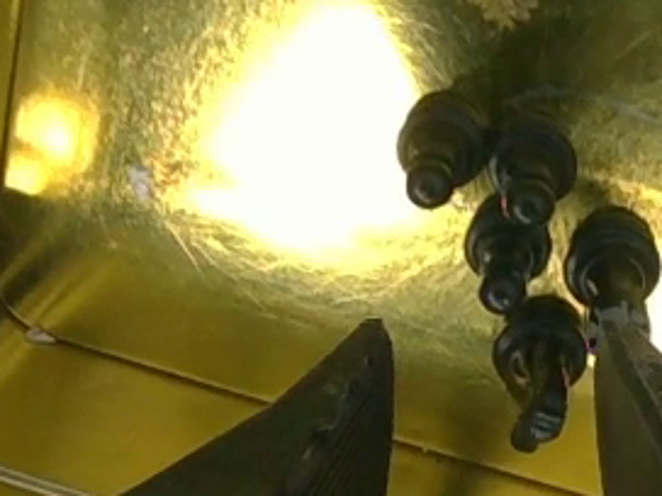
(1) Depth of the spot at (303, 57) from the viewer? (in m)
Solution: 0.185 m
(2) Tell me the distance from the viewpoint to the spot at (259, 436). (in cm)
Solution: 10.1 cm
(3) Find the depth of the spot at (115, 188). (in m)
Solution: 0.205 m
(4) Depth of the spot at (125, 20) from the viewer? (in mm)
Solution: 189 mm
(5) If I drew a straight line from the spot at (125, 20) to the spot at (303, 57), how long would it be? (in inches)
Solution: 1.2 in
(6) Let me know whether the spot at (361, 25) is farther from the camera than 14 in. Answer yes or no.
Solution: no
